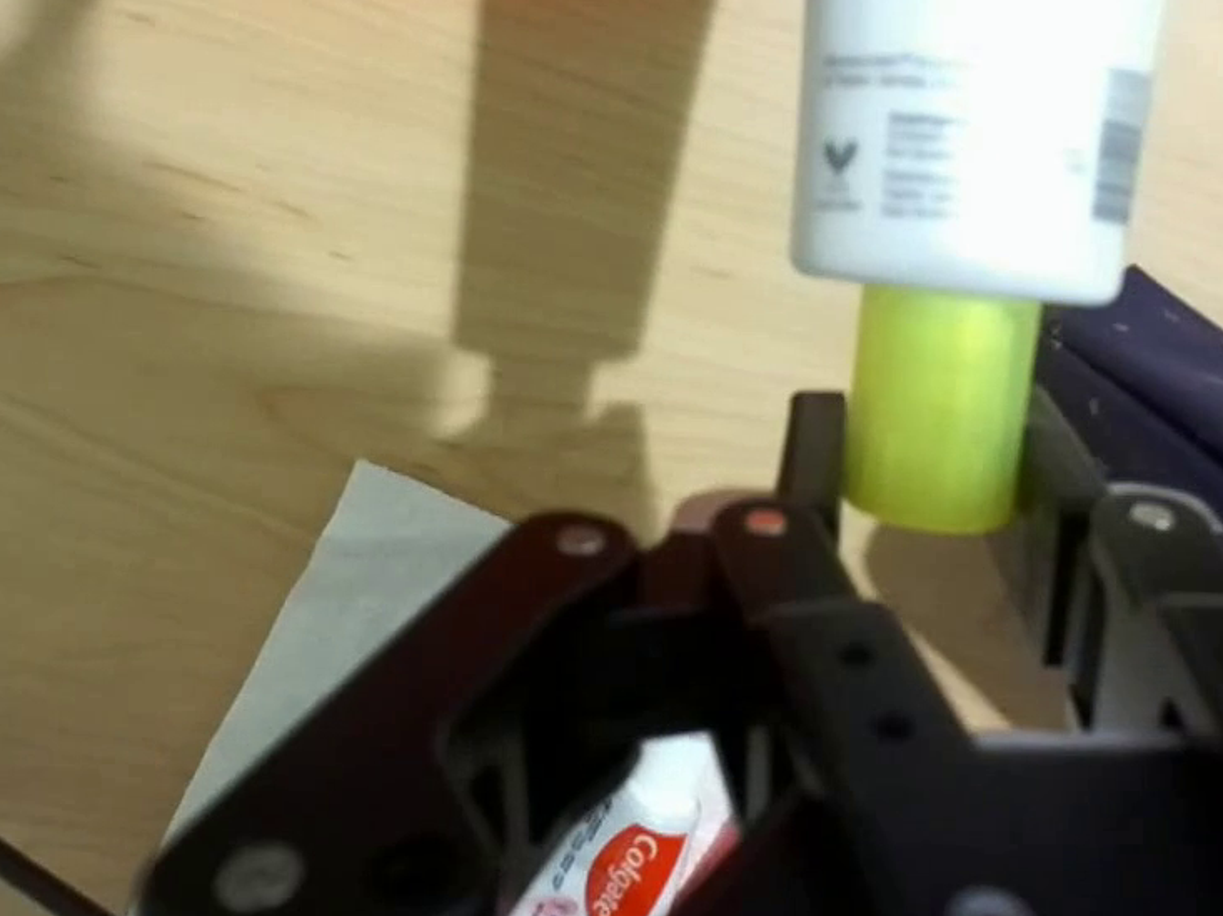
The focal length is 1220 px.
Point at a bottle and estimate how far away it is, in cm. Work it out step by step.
Position in the image: (981, 102)
Edges: (802, 126), (1138, 145)
Span in pixels = sqrt((1138 - 802)^2 + (145 - 126)^2) = 337 px
Real span ≈ 4.0 cm
Depth = focal length * real span / span in pixels = 1220 * 4.0 / 337 = 14.5 cm
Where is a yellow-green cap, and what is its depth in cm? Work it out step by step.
Position in the image: (940, 407)
Edges: (921, 531), (953, 296)
Span in pixels = sqrt((953 - 921)^2 + (531 - 296)^2) = 237 px
Real span ≈ 3.0 cm
Depth = focal length * real span / span in pixels = 1220 * 3.0 / 237 = 15.4 cm
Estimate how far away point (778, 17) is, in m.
0.275
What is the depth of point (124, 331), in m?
0.281
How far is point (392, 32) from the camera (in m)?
0.270
